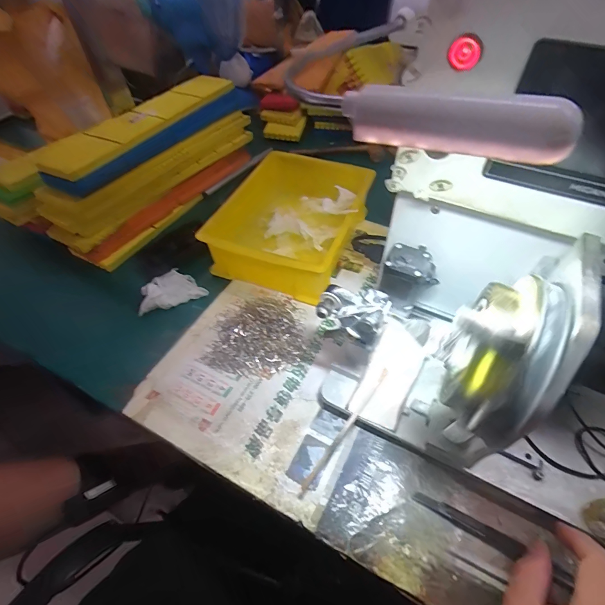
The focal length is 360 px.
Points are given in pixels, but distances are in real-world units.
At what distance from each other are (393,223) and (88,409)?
119.9 centimetres

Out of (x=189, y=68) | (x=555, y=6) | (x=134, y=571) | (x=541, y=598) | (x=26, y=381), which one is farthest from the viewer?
(x=26, y=381)

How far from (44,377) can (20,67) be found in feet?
3.010

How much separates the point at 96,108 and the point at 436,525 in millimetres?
814

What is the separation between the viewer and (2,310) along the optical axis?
622 mm

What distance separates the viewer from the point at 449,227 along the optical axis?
1.195 ft

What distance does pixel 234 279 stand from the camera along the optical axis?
0.506 metres

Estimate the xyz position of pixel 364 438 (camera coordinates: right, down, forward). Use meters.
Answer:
(0.063, 0.139, 0.364)

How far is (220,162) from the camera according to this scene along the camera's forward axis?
630mm

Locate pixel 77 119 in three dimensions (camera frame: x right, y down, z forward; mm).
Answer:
(-425, -345, 676)

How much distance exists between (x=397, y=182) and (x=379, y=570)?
32.7 cm

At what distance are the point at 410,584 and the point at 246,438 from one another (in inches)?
7.30

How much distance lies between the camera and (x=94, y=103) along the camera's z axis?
2.101ft

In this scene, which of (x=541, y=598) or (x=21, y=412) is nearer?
(x=541, y=598)

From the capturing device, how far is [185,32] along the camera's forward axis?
693mm

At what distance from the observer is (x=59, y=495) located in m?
0.436

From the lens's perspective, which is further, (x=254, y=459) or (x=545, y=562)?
(x=254, y=459)

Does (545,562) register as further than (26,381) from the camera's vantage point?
No

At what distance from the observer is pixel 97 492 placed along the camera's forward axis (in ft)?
1.478

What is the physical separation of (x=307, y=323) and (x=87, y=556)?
386 mm

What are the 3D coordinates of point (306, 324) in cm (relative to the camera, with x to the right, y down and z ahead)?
(0.4, 2.8, 45.2)

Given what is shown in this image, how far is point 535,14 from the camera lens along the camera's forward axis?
0.665 ft

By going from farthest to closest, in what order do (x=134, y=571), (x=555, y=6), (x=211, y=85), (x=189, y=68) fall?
1. (x=189, y=68)
2. (x=211, y=85)
3. (x=134, y=571)
4. (x=555, y=6)
